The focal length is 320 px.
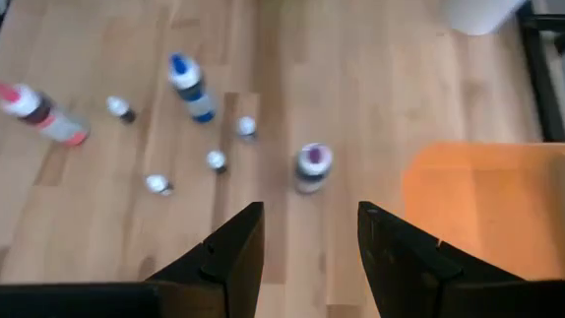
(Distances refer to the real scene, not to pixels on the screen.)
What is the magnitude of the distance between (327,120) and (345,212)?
0.116 metres

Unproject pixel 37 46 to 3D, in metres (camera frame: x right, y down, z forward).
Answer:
(-0.331, -0.151, 0.425)

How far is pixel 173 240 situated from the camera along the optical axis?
0.359m

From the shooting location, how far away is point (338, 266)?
35.1 cm

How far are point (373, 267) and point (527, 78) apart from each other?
46.6 cm

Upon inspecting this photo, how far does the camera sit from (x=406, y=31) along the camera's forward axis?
1.446 feet

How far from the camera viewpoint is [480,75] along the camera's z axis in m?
0.421

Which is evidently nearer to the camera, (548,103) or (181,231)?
(181,231)

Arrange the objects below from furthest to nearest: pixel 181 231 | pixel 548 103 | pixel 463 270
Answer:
pixel 548 103
pixel 181 231
pixel 463 270

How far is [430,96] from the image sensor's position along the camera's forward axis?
0.412 metres

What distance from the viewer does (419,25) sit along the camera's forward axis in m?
0.443

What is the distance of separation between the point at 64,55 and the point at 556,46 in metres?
0.670

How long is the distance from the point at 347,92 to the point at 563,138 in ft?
0.876

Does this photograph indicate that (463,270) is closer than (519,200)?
Yes

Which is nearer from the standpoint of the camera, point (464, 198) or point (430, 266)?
point (430, 266)

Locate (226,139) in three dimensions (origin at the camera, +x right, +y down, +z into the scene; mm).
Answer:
(-68, -24, 392)

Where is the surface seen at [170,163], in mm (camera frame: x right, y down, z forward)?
(-134, 6, 382)

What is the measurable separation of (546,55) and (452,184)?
0.741 feet

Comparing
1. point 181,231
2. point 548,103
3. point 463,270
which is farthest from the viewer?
point 548,103

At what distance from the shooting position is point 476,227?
364mm

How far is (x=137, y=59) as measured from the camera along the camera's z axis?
422mm

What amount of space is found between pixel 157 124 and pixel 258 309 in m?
0.248

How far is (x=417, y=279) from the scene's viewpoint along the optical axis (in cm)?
6.6
